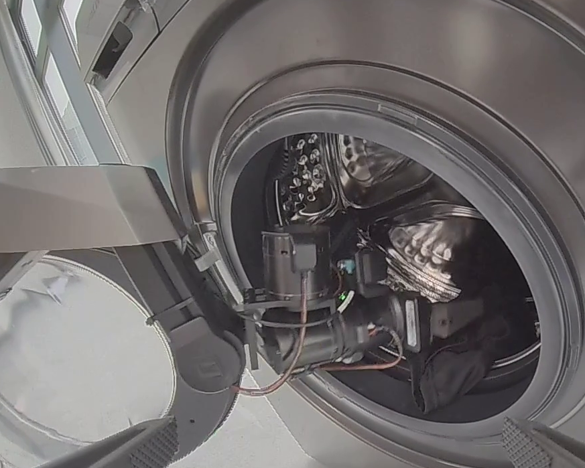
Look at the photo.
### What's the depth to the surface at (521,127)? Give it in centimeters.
12.4

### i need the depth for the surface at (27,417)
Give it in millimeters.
377

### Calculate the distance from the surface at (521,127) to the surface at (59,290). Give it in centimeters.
42.3

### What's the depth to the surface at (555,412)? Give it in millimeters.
175

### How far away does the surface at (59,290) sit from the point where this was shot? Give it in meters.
0.340

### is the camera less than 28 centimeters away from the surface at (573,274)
yep

